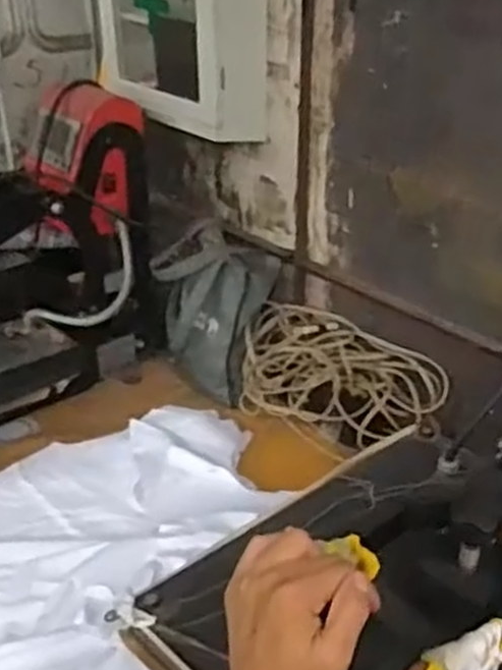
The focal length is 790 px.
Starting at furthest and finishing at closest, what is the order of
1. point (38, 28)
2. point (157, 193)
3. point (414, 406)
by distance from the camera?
point (157, 193)
point (38, 28)
point (414, 406)

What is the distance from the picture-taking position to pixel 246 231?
1.513 metres

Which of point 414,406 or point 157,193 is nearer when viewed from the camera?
point 414,406

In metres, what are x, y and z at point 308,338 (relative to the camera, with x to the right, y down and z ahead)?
(0.100, 0.008, 1.336)

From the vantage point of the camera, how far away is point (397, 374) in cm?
125.4

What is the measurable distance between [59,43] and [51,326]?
0.569 meters

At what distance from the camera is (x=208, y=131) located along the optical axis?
52.70 inches

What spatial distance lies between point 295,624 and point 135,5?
1.166m

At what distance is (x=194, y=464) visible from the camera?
3.962ft

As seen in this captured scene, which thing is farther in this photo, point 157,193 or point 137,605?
point 157,193

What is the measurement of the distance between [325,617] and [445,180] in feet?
2.705

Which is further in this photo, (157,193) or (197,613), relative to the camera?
(157,193)

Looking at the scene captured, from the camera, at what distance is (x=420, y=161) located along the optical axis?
1.167 meters

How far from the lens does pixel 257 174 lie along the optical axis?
1.444 metres

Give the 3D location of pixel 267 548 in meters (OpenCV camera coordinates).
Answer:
(0.012, 0.141, 0.514)

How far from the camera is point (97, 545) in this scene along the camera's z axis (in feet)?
3.426

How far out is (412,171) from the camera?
1.180 metres

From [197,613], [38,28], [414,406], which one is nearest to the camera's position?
[197,613]

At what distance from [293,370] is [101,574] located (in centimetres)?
48.9

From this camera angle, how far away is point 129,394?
1.541 metres

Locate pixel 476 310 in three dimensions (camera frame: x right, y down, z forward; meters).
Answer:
(0.353, -0.038, 1.201)

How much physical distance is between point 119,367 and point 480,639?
3.623 feet

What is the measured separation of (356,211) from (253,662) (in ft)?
2.991
